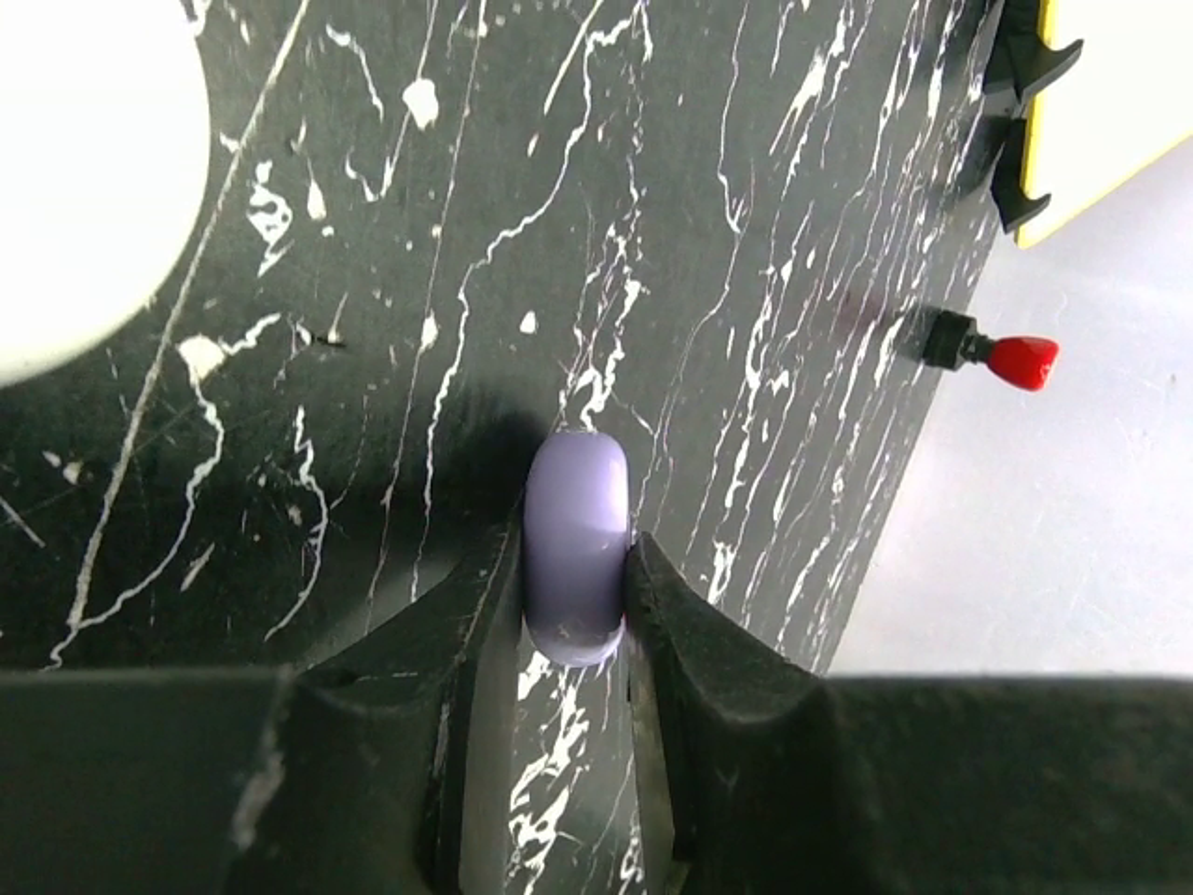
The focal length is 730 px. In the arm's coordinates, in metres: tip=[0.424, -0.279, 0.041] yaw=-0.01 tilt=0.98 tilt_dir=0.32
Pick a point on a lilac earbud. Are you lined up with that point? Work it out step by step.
Lilac earbud: at (578, 485)
Going straight down, the gripper lands at: (494, 506)
Offset right in the image ≈ -0.003 m
Offset up in the image ≈ 0.018 m
Image right, in the arm's axes = (cos(yaw), sin(yaw)) = (cos(-0.01), sin(-0.01)) = (1.000, -0.010)
Image up, in the arm's axes = (-sin(yaw), cos(yaw)) = (0.010, 1.000)
Move = offset right × image right + offset up × image up = -0.003 × (1.000, -0.010) + 0.018 × (0.010, 1.000) = (-0.003, 0.018) m
Target = tip + move = (0.424, -0.279) + (-0.003, 0.018) = (0.421, -0.261) m
Distance to move = √((-0.003)² + 0.018²) = 0.018 m
Lined up (within 0.02 m)? 0.018 < 0.02, so yes
